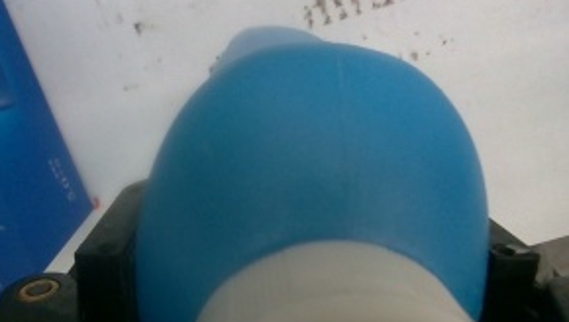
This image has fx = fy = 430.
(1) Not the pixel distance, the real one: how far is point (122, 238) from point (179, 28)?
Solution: About 24.2 centimetres
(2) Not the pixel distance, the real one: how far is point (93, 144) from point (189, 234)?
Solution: About 26.7 centimetres
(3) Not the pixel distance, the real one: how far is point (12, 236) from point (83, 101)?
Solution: About 12.0 centimetres
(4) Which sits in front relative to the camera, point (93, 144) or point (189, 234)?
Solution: Point (189, 234)
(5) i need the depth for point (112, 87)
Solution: About 29.5 centimetres
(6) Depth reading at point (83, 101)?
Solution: About 29.5 centimetres
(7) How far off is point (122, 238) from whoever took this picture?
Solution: About 7.8 centimetres
